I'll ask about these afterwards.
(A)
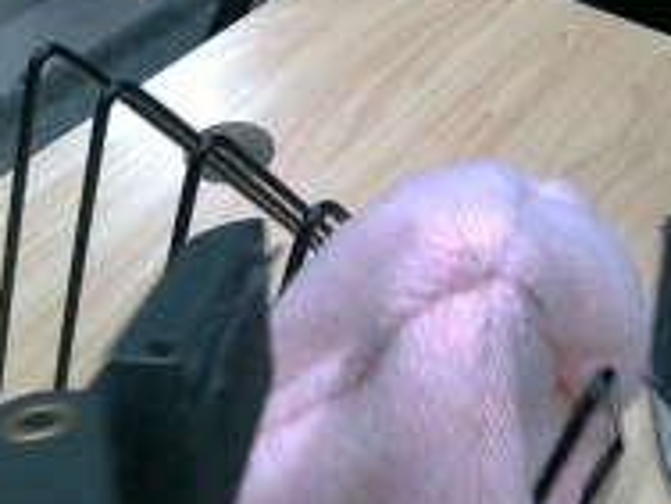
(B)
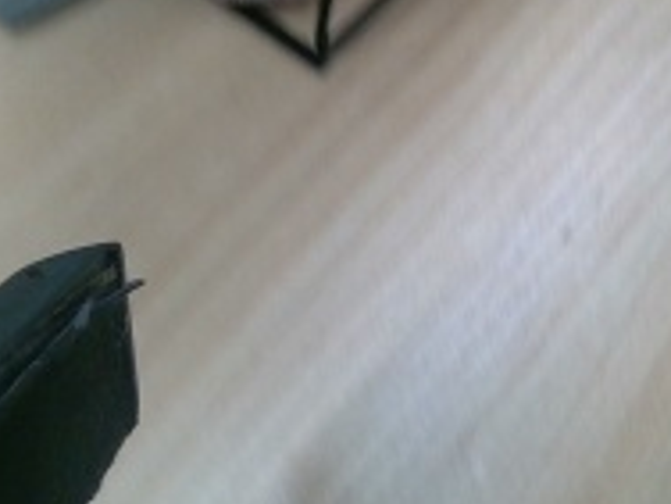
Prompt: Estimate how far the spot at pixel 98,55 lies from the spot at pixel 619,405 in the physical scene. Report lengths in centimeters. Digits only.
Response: 15.5

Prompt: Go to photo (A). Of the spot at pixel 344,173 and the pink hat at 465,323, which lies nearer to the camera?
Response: pink hat at 465,323

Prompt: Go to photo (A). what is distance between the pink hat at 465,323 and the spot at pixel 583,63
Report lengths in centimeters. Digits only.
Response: 39.7

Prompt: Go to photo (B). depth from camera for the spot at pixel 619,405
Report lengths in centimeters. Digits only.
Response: 15.3

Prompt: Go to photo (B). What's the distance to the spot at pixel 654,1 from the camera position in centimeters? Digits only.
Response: 19.0

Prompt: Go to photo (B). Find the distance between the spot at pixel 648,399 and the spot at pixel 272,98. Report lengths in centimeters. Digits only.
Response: 11.2

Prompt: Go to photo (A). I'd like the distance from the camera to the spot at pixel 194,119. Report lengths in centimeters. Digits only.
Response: 44.6

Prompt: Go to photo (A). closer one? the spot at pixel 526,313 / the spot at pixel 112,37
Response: spot at pixel 526,313

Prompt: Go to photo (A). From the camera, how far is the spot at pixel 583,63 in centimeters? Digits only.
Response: 46.7

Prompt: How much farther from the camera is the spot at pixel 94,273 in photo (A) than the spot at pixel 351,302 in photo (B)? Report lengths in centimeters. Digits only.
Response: 20.6

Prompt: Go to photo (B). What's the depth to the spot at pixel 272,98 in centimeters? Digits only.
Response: 19.4

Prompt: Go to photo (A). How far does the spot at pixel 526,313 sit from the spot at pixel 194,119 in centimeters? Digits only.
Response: 35.3

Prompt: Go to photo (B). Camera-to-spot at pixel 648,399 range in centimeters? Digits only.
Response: 15.3

